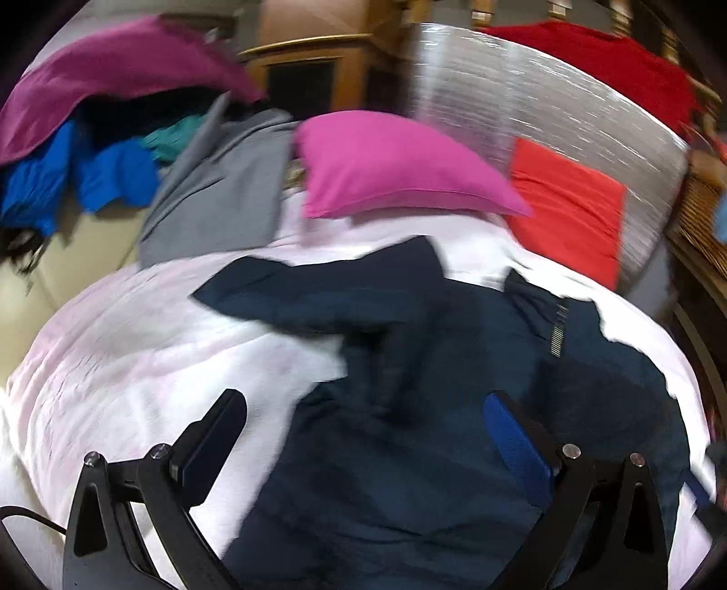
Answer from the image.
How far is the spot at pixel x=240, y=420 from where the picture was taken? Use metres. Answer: 0.102 metres.
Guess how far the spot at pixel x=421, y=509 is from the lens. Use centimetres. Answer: 15.3 centimetres.
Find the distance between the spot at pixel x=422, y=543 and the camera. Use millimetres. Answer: 135 millimetres.
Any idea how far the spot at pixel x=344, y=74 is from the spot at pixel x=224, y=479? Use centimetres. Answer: 86.0 centimetres.
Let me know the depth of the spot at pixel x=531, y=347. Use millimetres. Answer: 283 millimetres.
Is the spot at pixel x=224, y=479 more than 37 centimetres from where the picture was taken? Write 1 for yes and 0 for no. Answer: 0
